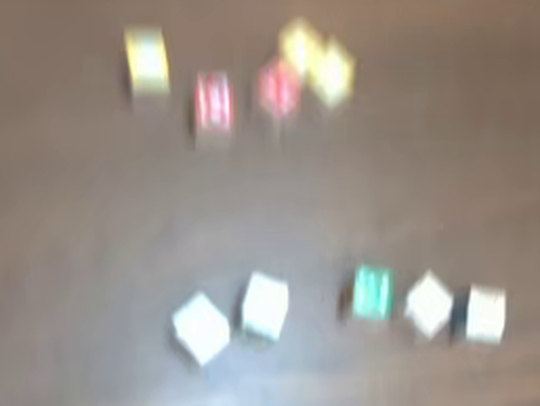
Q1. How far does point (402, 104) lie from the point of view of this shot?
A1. 620 mm.

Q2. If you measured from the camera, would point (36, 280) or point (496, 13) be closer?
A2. Point (36, 280).

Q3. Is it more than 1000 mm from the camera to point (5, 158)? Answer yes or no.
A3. No.

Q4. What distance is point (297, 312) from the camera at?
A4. 527 mm.

